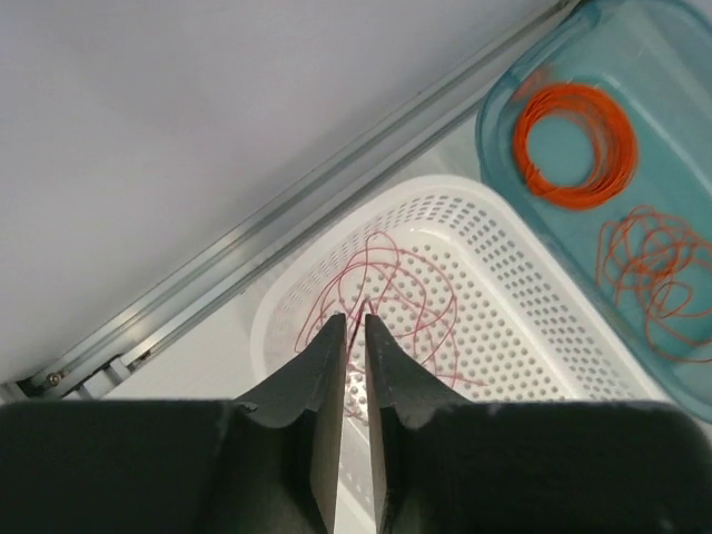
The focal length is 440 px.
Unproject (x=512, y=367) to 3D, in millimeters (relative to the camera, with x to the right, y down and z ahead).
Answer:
(160, 89, 418)

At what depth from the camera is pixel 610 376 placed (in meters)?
0.369

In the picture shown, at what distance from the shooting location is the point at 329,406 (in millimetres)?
99

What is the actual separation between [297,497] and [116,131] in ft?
0.660

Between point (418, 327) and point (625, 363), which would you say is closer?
point (625, 363)

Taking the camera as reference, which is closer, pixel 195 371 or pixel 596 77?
pixel 195 371

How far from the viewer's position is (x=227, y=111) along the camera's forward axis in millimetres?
253

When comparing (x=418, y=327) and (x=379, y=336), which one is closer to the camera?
(x=379, y=336)

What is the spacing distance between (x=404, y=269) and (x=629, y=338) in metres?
0.199

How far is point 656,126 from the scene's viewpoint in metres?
0.449

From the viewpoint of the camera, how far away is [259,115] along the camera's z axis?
0.928 ft

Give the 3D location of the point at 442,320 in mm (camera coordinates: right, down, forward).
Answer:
(90, 43, 415)

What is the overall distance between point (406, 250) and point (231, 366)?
0.653 feet

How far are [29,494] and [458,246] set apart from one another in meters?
0.414

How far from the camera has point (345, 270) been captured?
410 millimetres

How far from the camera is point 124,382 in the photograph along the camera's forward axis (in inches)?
16.08

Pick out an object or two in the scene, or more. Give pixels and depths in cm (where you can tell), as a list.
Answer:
- white basket [524, 284]: 38.4 cm
- thin pink wire [356, 313]

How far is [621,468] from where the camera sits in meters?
0.030
